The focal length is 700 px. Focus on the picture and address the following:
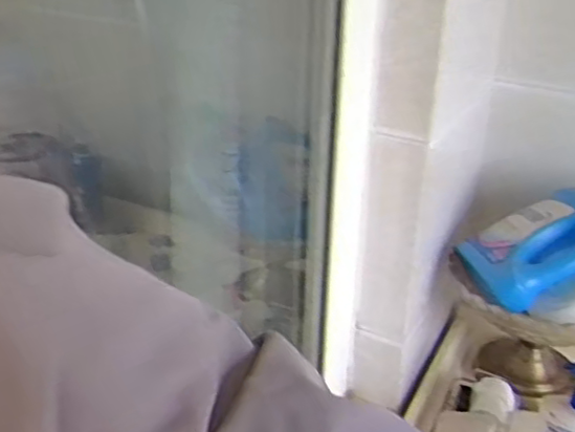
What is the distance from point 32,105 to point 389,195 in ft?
3.093

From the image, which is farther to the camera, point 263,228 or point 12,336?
point 263,228

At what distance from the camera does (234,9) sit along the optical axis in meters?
0.865

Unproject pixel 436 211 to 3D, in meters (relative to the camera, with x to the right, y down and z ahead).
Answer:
(0.207, -0.007, 0.979)

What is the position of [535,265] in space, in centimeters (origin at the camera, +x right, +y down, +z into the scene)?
(34.3, 6.9, 97.1)

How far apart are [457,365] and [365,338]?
23.6 centimetres

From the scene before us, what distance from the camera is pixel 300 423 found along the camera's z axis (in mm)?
209

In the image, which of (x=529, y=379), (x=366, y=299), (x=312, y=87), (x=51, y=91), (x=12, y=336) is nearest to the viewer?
(x=12, y=336)

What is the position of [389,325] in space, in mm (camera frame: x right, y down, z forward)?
(144, 156, 1001)

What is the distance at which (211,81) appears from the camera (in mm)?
959

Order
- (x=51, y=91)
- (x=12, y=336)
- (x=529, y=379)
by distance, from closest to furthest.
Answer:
(x=12, y=336) < (x=529, y=379) < (x=51, y=91)

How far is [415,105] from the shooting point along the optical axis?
831 millimetres

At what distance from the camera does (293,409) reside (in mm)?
211

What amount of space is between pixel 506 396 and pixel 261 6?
0.650m

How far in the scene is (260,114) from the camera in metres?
0.898

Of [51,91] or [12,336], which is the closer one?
[12,336]

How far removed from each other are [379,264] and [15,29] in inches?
38.57

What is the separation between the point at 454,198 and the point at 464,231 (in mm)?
115

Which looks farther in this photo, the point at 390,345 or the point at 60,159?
the point at 60,159

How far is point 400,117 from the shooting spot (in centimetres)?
84.7

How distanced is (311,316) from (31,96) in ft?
3.059

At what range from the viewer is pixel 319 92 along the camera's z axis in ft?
2.548

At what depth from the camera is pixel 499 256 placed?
987 millimetres
